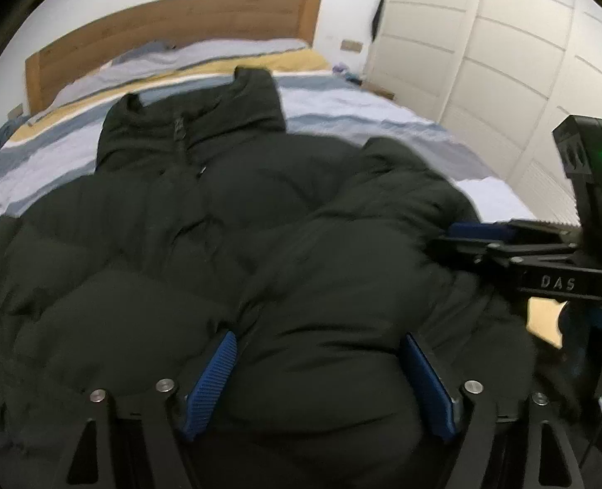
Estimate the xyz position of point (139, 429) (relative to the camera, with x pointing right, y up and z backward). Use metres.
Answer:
(-0.053, -0.057, -0.053)

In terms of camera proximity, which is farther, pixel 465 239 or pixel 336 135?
pixel 336 135

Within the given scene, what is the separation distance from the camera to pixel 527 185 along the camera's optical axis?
77.5 centimetres

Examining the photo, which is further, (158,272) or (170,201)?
(170,201)

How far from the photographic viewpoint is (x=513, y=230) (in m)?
0.147

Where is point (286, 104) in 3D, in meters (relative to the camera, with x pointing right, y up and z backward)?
(-0.038, 0.323, -0.530)

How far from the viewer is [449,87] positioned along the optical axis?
0.996 meters

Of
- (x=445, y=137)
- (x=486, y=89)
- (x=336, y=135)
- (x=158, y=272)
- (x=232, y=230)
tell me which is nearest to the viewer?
(x=158, y=272)

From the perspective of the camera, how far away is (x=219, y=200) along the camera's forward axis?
213mm

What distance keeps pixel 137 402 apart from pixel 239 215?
0.164 meters

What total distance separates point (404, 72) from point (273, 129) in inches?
57.51

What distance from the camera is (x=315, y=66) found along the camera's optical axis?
970 millimetres

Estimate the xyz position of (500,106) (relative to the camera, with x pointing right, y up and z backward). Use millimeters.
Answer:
(892, 670, -782)

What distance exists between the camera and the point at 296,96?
1.974 feet

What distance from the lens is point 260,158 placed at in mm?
246

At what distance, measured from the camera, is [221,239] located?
192mm

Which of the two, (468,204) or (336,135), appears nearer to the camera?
(468,204)

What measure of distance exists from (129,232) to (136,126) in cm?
18.1

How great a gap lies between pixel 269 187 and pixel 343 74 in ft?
5.141

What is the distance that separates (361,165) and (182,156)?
19.5cm

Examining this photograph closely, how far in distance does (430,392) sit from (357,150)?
0.826ft

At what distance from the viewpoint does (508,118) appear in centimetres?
76.5

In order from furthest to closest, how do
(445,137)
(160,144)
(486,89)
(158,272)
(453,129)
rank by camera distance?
(453,129)
(486,89)
(445,137)
(160,144)
(158,272)
